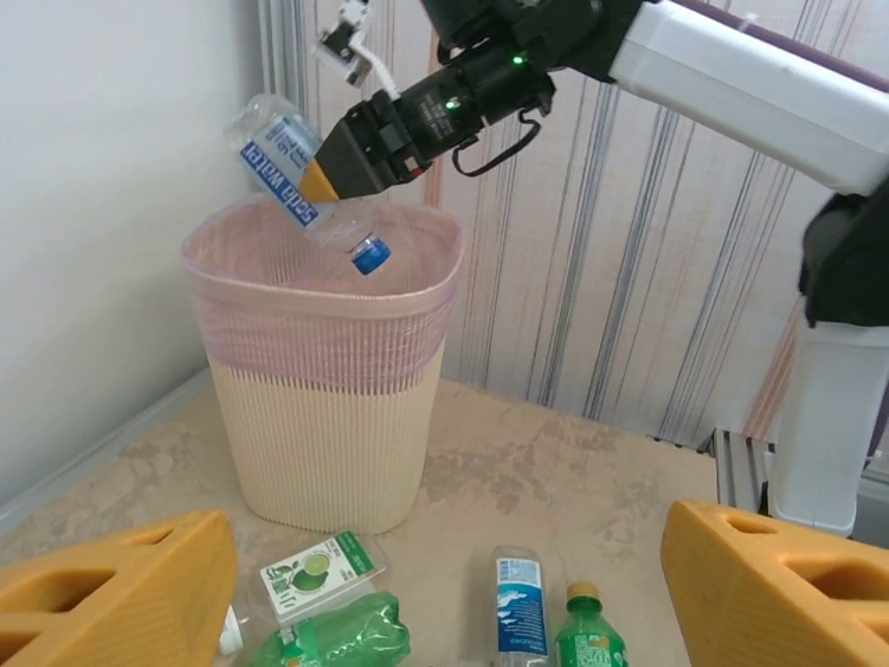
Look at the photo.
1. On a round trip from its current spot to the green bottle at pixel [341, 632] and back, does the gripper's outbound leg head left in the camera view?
yes
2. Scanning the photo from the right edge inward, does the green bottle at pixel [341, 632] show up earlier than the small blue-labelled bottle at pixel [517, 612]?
no
